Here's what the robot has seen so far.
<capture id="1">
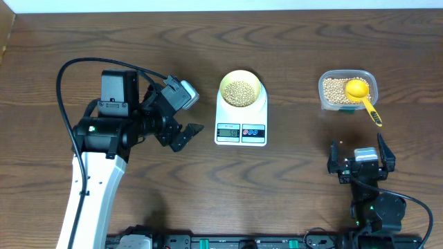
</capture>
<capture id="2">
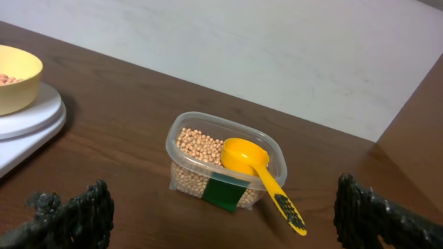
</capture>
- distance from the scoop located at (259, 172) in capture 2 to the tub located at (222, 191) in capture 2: 5 centimetres
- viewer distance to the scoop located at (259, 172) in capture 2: 26 centimetres
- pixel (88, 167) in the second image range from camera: 29 centimetres
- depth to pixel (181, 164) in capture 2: 25 centimetres
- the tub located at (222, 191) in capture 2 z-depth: 28 centimetres
